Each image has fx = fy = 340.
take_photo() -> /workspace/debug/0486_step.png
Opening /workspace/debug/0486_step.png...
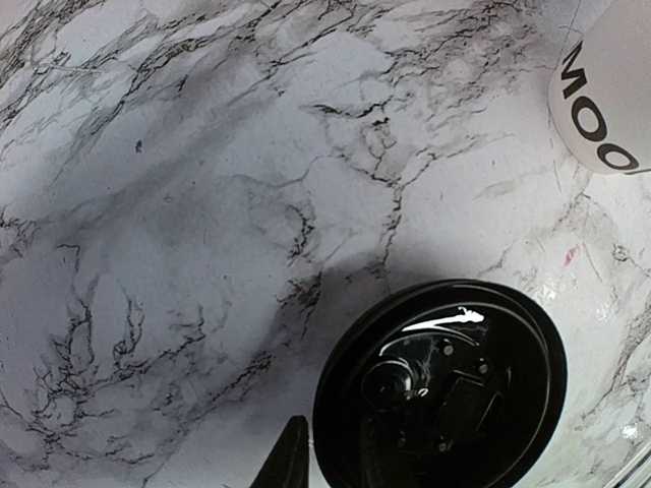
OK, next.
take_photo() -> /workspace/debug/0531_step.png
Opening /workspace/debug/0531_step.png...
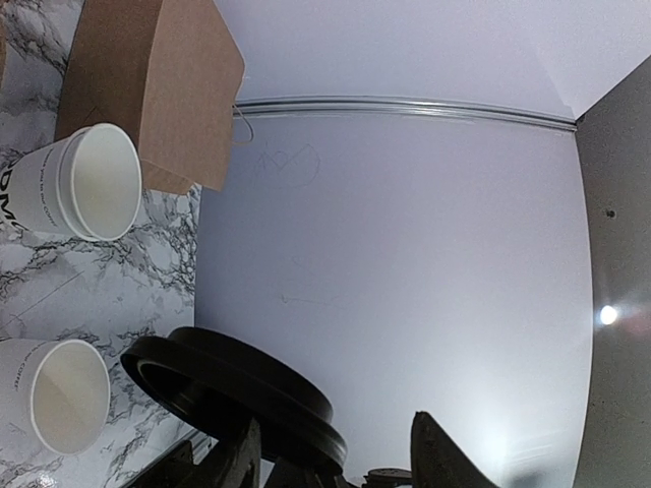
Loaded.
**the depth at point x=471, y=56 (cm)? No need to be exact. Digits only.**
57

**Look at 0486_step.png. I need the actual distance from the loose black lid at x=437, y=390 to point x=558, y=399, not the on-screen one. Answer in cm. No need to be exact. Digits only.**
5

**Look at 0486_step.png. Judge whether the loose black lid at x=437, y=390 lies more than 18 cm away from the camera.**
No.

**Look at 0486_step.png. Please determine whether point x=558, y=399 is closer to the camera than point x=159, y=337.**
Yes.

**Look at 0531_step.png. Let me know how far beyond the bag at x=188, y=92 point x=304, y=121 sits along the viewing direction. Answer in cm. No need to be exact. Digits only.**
41

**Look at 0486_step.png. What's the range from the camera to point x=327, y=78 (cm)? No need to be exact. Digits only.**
13

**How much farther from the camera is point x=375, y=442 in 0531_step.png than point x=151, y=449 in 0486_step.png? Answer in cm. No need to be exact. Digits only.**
55

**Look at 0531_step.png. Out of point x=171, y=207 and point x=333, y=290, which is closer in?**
point x=171, y=207

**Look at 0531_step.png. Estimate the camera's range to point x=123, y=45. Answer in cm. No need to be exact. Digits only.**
26

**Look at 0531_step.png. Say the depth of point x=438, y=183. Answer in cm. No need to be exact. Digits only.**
75

